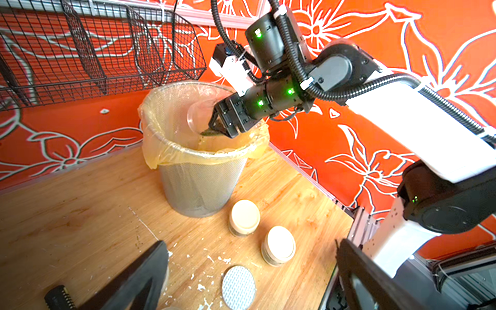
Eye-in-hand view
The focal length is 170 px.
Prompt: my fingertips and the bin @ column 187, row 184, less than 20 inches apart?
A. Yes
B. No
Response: A. Yes

